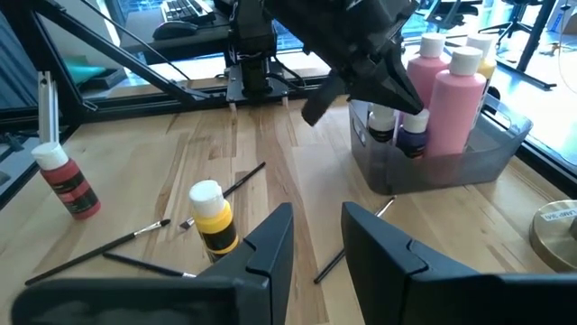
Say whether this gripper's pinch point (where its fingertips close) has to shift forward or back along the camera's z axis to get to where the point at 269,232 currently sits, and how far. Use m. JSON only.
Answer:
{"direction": "back", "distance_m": 0.032}

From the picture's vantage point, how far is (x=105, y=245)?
0.326m

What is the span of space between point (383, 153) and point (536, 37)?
3196 mm

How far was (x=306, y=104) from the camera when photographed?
291 millimetres

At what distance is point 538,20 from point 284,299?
344.2 centimetres

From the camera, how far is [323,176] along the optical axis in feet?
1.342

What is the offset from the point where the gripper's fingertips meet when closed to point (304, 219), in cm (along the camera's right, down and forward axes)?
(0.1, 4.9, 23.9)

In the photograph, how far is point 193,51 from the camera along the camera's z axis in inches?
32.99

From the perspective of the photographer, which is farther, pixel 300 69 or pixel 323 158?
pixel 300 69

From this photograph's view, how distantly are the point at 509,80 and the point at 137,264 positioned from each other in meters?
3.277

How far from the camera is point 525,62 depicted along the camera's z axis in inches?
105.76

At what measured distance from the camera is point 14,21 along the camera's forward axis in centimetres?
46.1

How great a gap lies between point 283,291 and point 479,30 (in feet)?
13.989

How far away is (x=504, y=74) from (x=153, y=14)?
120.05 inches

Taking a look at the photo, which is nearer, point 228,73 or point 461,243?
point 461,243

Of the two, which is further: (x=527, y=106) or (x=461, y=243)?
(x=527, y=106)

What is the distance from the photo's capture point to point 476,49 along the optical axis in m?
0.297

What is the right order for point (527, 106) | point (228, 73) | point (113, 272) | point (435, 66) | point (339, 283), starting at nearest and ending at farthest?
point (339, 283), point (113, 272), point (435, 66), point (228, 73), point (527, 106)

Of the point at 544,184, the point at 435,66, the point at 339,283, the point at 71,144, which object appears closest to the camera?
the point at 339,283

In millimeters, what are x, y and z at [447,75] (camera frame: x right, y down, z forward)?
(165, -94, 314)

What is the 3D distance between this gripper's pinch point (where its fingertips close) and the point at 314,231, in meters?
0.231

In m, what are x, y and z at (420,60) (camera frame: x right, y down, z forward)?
(0.153, -0.124, 0.352)

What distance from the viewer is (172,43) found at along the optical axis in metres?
0.805

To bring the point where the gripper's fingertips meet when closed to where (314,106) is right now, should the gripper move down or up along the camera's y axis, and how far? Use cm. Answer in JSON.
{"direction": "up", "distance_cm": 7.2}

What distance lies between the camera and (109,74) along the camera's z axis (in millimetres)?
2958

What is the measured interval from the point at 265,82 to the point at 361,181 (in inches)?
12.41

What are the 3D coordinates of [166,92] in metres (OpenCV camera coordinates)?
(-0.251, -0.137, 0.570)
